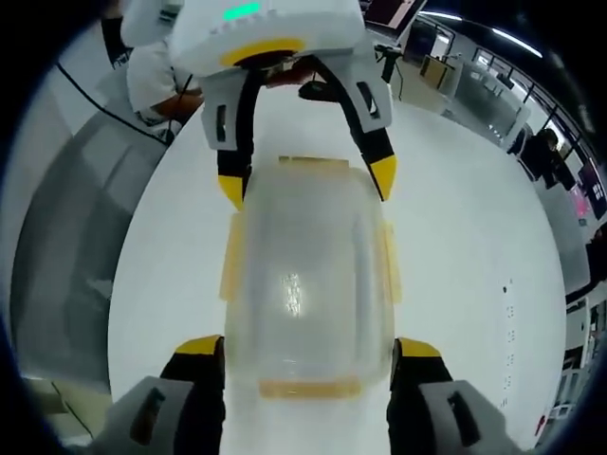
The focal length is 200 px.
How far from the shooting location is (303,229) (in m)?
0.18

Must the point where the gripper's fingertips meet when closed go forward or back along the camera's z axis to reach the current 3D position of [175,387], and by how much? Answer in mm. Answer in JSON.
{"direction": "back", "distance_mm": 80}

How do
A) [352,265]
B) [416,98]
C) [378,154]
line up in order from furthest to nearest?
[416,98], [352,265], [378,154]

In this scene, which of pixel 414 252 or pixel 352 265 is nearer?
pixel 352 265

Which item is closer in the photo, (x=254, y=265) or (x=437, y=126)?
(x=254, y=265)

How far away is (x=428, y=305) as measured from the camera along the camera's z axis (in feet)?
0.61

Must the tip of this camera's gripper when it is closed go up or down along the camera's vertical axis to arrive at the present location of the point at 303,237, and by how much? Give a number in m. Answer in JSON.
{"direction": "up", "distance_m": 0.059}

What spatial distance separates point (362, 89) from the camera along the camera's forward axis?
87 mm

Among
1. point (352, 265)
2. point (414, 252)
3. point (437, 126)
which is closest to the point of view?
point (352, 265)

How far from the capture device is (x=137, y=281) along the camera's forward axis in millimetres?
182

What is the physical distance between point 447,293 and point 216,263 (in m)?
0.27

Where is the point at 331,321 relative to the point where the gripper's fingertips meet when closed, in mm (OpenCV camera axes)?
(11, 12, 29)

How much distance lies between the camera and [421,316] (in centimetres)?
18.2

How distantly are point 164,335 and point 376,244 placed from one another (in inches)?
9.57

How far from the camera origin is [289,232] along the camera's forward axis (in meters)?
0.18

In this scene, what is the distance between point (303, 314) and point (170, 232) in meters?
0.19

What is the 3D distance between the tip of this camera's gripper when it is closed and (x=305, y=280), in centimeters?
4.9

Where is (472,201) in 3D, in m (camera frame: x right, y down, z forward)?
(0.301, -0.073, 0.258)

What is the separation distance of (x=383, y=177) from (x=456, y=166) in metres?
0.31

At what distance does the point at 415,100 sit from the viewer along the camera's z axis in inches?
69.69

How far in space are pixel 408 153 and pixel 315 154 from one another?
0.17m

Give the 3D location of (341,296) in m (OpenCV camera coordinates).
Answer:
(0.032, 0.046, 0.164)

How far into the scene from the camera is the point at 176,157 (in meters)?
0.27

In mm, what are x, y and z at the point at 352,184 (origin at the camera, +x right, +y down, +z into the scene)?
(49, -59, 194)

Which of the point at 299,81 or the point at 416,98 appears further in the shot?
the point at 416,98

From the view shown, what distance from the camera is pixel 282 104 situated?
0.34 metres

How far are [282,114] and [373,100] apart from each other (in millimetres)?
289
